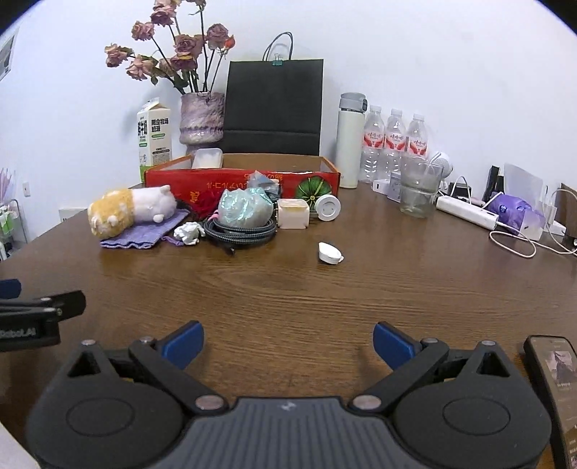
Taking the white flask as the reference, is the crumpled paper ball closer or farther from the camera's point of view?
closer
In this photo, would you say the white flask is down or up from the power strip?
up
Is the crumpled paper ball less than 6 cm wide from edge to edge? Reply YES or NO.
YES
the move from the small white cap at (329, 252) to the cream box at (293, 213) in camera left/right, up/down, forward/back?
left by 3.7 cm; up by 5.5 cm; forward by 7.3 cm
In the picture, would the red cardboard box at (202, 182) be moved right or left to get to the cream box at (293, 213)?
right
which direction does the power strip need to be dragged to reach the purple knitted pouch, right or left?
left
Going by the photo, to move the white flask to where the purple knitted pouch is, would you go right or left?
left
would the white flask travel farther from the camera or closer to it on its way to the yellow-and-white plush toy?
closer
